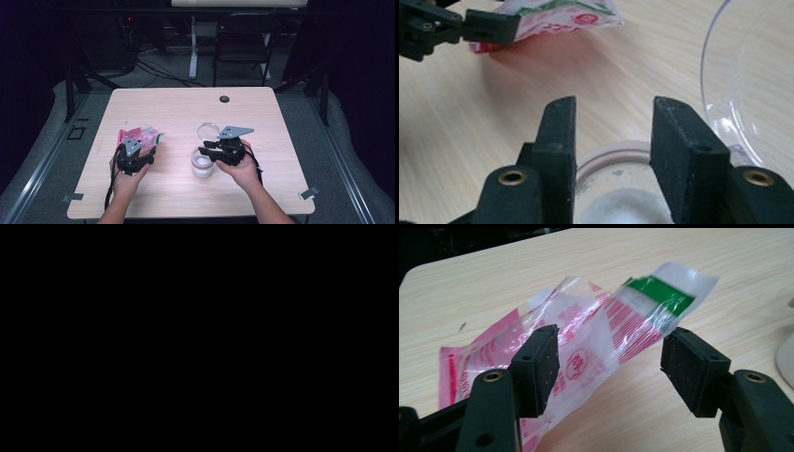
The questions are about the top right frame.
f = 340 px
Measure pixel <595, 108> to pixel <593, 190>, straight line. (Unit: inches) 6.1 in
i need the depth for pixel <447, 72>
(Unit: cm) 37.9 cm
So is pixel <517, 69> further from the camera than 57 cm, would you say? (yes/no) no
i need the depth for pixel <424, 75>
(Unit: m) 0.380 m
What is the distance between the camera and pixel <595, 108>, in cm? 31.5 cm
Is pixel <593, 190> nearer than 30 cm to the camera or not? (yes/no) yes
